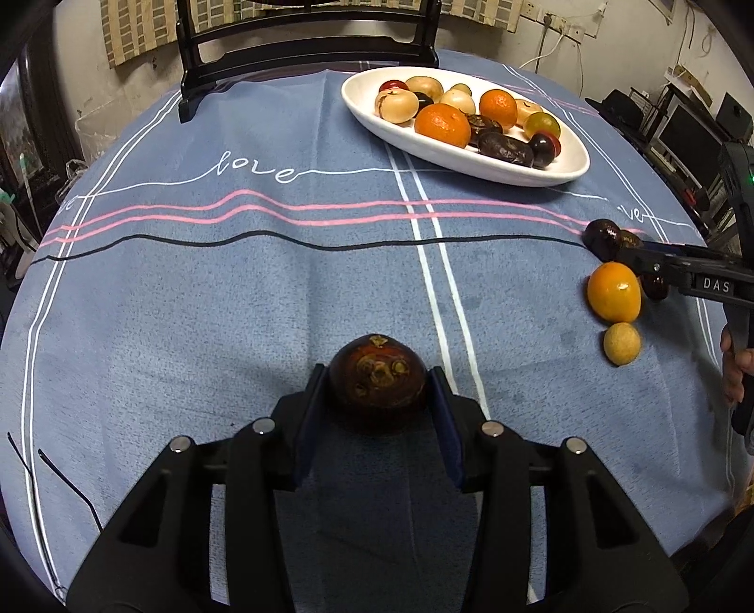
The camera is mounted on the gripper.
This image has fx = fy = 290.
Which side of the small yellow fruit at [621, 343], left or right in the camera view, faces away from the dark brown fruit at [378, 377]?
right

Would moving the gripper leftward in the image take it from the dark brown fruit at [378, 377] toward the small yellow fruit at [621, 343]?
no

